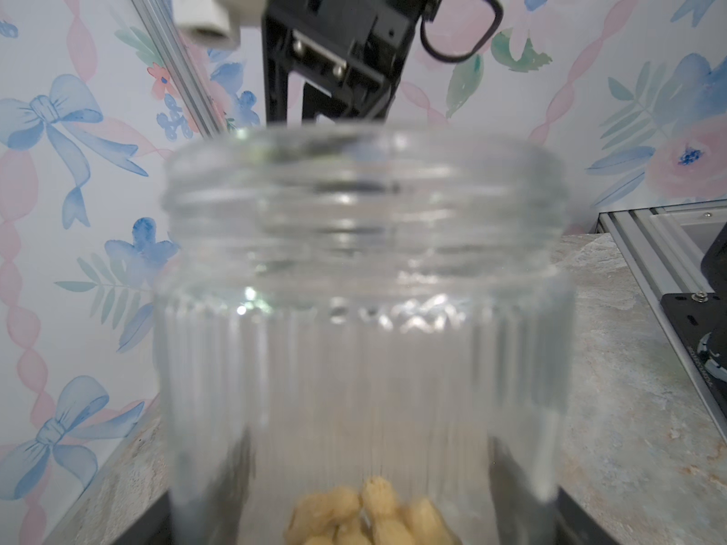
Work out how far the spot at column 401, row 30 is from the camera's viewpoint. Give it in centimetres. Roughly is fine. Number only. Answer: 15
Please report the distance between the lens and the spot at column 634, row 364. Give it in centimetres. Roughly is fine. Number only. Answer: 34
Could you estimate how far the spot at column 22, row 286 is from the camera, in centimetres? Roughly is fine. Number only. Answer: 39
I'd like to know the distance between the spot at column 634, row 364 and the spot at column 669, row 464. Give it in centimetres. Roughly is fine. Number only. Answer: 10
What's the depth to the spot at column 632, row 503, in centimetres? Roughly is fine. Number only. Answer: 26
